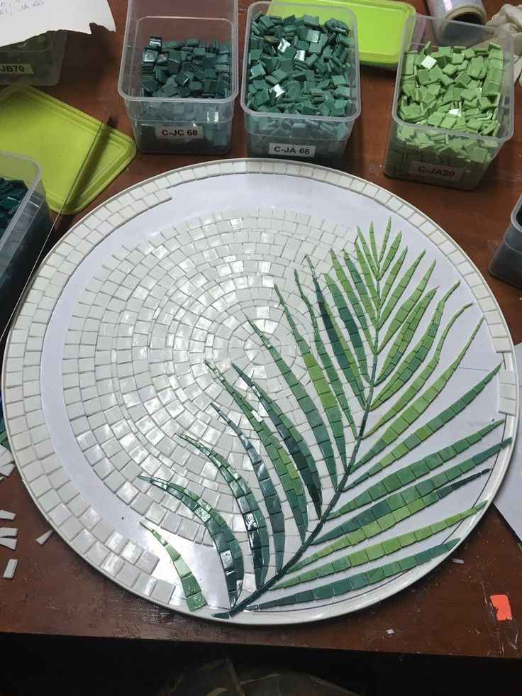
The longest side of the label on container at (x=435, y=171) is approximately 5.5 cm.
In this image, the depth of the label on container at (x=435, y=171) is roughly 91.1 cm.
